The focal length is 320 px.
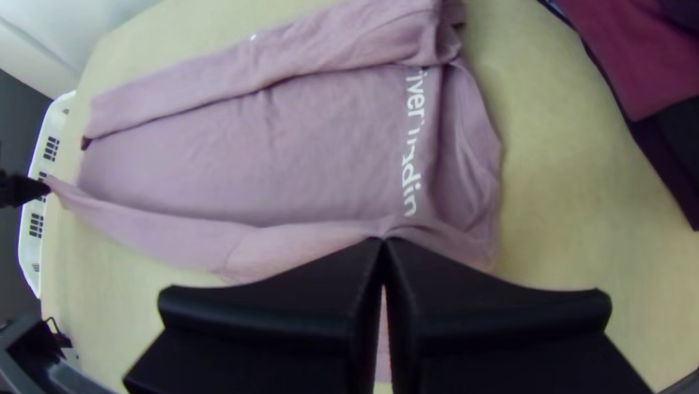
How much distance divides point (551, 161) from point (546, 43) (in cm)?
9.5

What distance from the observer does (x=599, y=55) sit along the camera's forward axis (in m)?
0.14

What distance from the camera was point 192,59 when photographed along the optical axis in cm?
32.0

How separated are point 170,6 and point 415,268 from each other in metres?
0.58

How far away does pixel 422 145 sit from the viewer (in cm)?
19.9

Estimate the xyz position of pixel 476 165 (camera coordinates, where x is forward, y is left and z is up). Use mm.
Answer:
(189, -79, 18)

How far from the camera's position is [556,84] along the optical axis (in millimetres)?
181

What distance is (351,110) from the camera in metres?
0.23

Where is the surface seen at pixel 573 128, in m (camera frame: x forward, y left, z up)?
(0.173, -0.148, 0.042)

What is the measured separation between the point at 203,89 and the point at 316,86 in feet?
0.44

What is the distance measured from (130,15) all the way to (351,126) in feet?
2.36

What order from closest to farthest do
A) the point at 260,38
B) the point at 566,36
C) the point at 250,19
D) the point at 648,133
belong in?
the point at 648,133
the point at 566,36
the point at 260,38
the point at 250,19

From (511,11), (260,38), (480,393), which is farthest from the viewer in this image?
(260,38)

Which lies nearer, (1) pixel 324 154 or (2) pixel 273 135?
(1) pixel 324 154

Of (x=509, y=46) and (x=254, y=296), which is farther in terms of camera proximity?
(x=509, y=46)

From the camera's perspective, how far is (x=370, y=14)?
215mm

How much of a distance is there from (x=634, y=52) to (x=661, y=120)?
0.155ft

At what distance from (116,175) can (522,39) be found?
1.613 feet

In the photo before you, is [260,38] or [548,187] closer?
[548,187]

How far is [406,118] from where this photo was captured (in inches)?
8.49

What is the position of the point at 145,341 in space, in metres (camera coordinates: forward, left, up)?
(0.285, 0.234, -0.169)

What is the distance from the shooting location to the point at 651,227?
14.0cm

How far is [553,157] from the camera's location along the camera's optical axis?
0.577 feet
